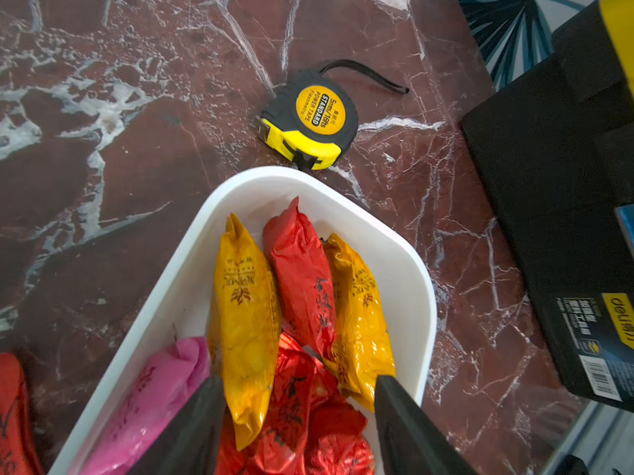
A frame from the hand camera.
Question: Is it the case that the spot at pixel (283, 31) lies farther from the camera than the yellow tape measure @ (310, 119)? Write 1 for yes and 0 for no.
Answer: 1

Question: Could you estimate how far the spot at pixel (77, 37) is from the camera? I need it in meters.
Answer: 0.176

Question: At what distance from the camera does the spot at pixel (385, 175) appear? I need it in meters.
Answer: 0.275

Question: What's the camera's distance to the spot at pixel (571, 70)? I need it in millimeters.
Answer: 231

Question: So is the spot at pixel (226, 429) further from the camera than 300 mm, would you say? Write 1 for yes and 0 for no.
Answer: 0

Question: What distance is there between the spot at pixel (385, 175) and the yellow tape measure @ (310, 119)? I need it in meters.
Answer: 0.104

